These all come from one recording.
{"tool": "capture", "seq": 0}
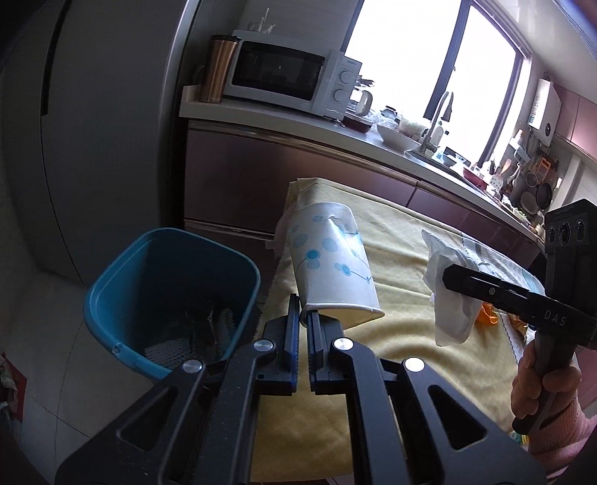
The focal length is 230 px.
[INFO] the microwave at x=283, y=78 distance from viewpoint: 59.7 centimetres
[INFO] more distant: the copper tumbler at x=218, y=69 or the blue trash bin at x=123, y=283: the copper tumbler
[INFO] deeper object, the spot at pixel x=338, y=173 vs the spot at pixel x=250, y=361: the spot at pixel x=338, y=173
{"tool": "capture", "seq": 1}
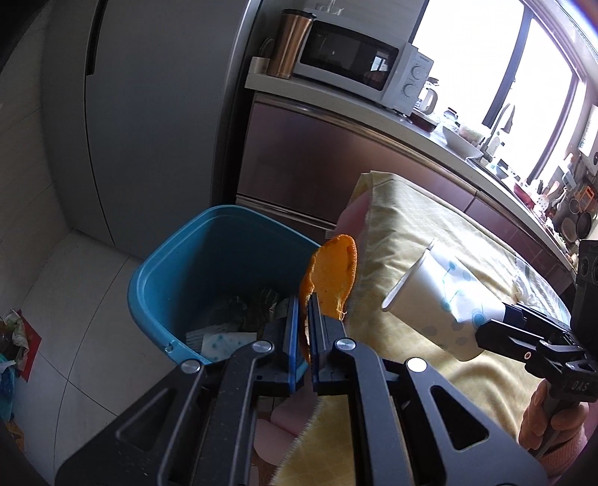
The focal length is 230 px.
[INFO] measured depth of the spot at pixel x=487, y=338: 9.5 centimetres
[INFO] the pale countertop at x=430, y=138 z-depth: 51.5 centimetres
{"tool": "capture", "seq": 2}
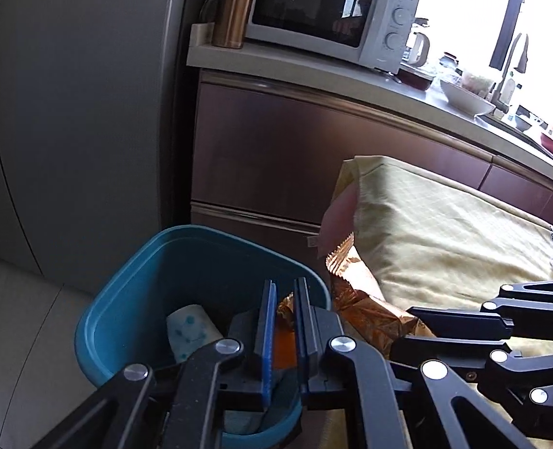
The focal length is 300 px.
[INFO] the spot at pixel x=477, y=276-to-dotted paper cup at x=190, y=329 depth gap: 6.9 centimetres
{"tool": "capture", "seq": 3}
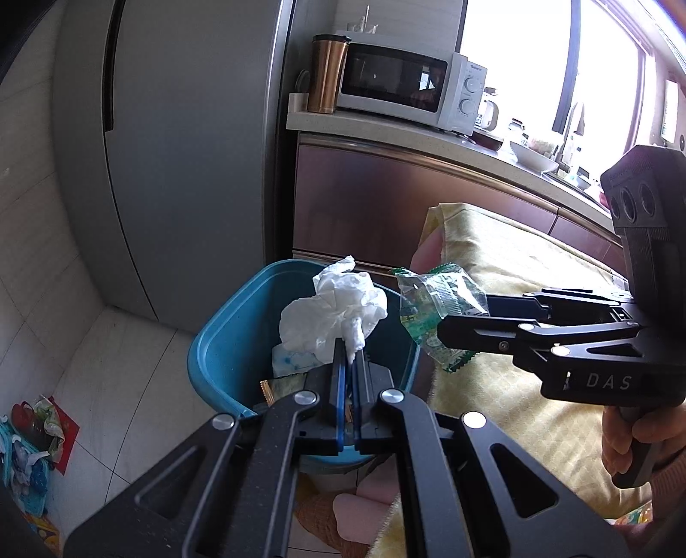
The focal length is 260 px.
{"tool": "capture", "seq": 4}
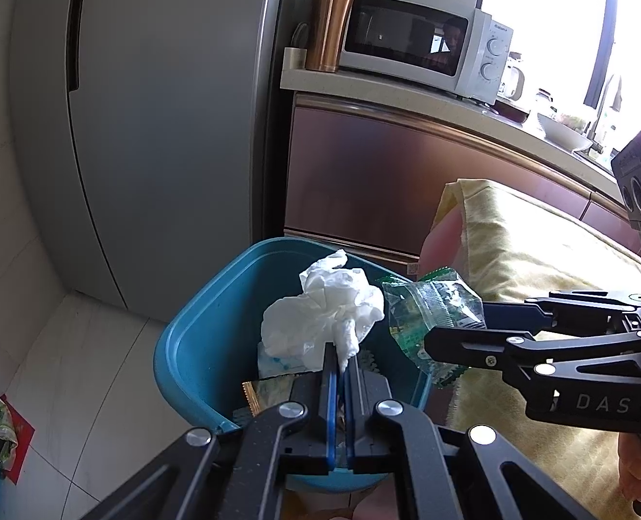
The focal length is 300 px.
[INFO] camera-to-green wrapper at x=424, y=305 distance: 15.3 centimetres
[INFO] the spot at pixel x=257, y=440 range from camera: 6.4 centimetres
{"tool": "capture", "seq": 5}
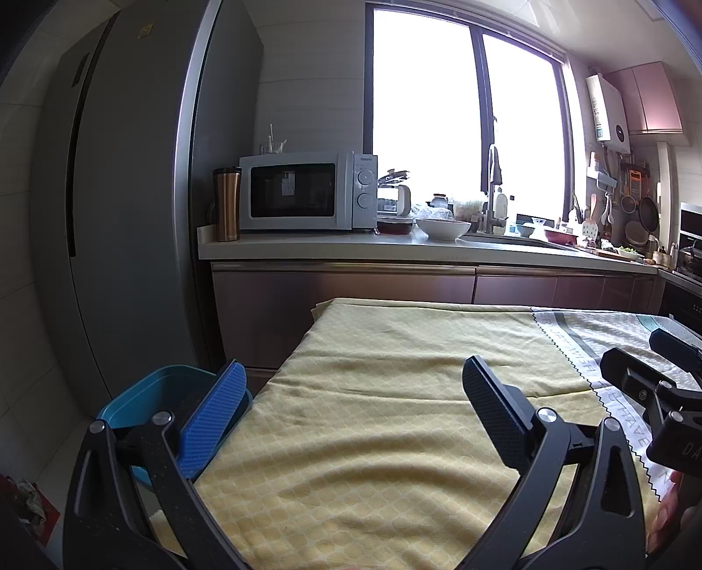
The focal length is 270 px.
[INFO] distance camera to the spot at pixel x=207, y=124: 58.4 centimetres
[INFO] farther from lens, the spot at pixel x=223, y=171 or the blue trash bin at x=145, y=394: the spot at pixel x=223, y=171
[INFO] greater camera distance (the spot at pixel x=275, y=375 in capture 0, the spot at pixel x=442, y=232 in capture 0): the spot at pixel x=442, y=232 in capture 0
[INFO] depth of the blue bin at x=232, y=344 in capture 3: 24.9 centimetres
